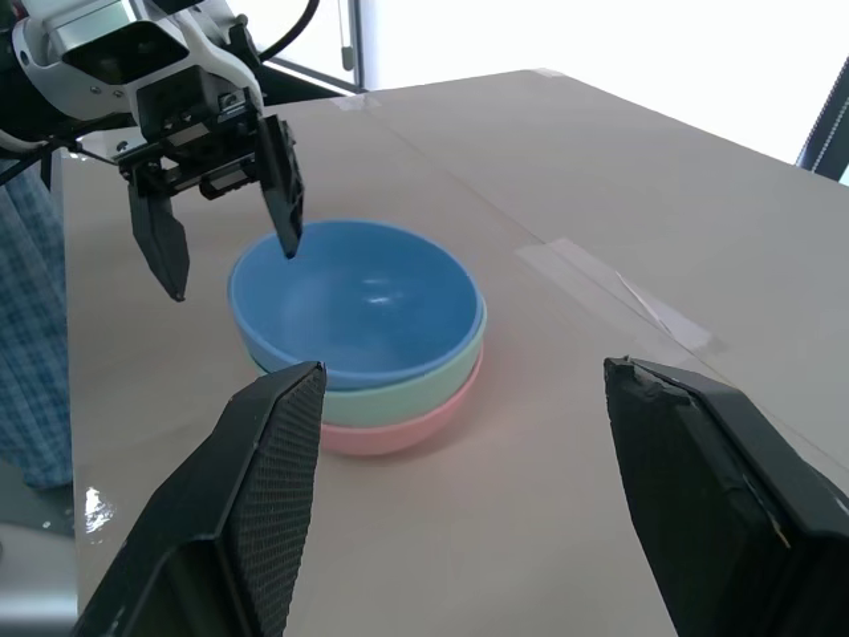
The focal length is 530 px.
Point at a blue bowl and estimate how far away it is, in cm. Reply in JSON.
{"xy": [373, 301], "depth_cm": 33.5}
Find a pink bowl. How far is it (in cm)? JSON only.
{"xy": [352, 441], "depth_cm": 26.2}
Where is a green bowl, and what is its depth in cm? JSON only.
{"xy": [402, 401], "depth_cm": 24.5}
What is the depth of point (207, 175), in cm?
27.5
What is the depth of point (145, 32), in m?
0.20
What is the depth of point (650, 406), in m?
0.08
